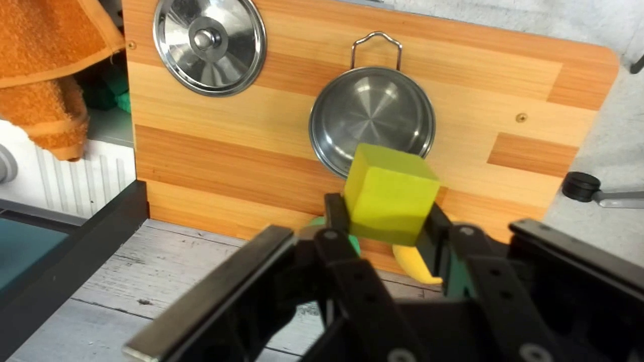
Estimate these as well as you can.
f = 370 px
The yellow-green block near (x=395, y=198) or pixel (x=482, y=68), which one's closer? Answer: the yellow-green block near (x=395, y=198)
how far between the yellow-green block near (x=395, y=198) and pixel (x=517, y=108)
Report lengths in mm. Answer: 231 mm
What's the depth to pixel (x=343, y=156), in mm? Answer: 326 mm
Where along the depth axis is pixel (x=517, y=108), counting from the camera, in mm? Answer: 316 mm
What's the z-distance of pixel (x=456, y=29) from the camera, in mm? Answer: 294 mm
From this vantage point, how far off is pixel (x=151, y=108), in mm? Answer: 358 mm
Estimate the camera's range to pixel (x=408, y=218). Report lengths in mm. Answer: 148 mm
